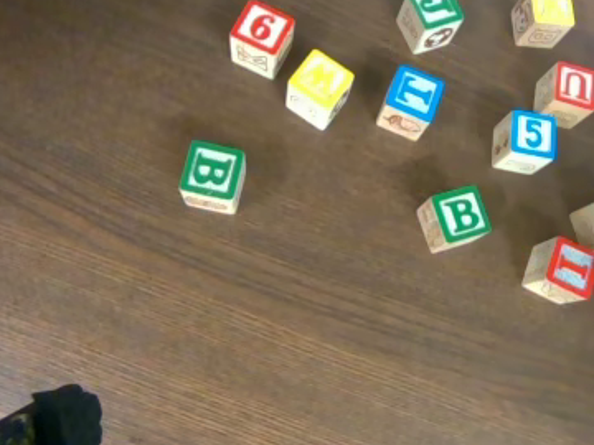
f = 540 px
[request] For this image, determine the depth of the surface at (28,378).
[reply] 30.3 cm.
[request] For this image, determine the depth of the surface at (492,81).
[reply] 36.7 cm.
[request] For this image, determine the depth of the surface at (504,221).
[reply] 34.1 cm.
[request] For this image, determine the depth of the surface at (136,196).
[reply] 33.1 cm.
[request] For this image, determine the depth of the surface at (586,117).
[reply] 36.4 cm.
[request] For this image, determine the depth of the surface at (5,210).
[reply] 32.5 cm.
